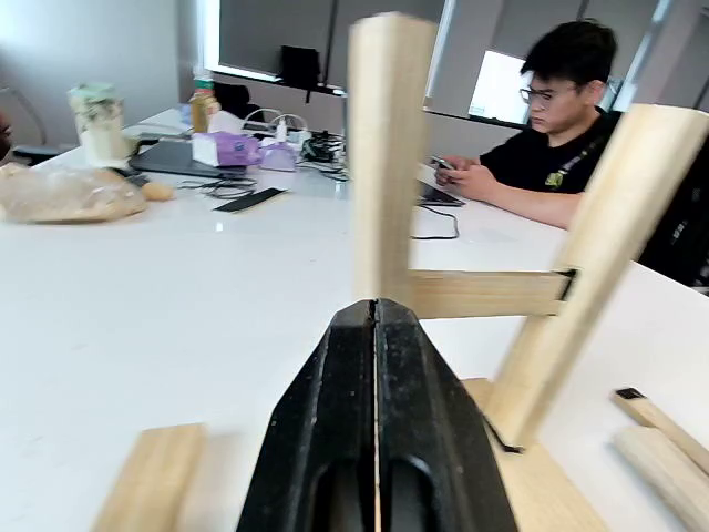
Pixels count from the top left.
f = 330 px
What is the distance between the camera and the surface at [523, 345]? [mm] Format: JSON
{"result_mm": 214}
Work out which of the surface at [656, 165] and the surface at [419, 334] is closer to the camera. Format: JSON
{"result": "surface at [419, 334]"}
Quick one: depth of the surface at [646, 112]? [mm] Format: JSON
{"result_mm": 167}
